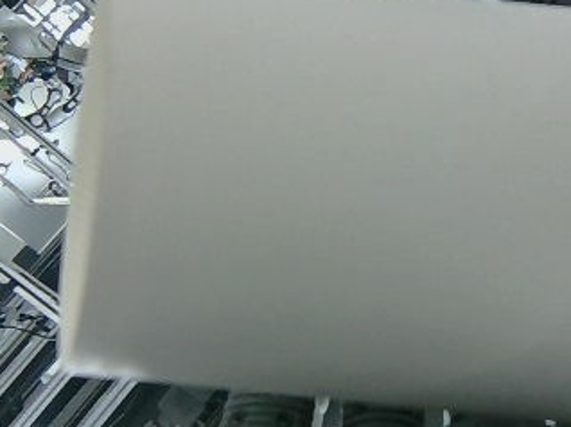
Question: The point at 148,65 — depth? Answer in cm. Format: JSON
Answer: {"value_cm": 11.8}

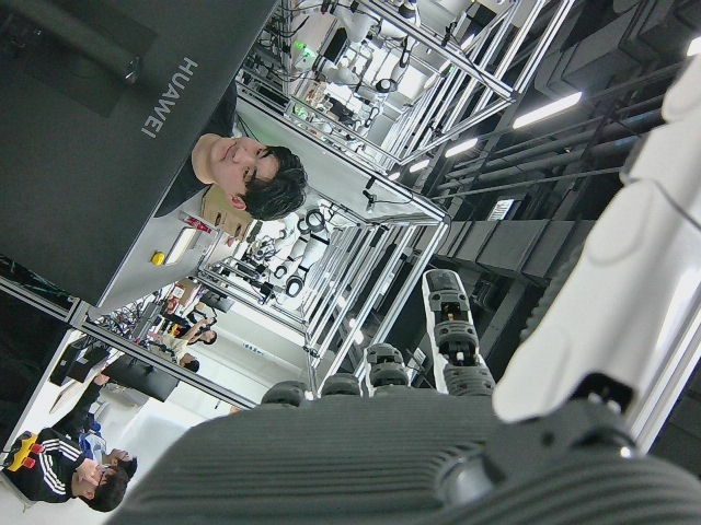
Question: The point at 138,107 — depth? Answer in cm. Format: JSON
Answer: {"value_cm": 61.3}

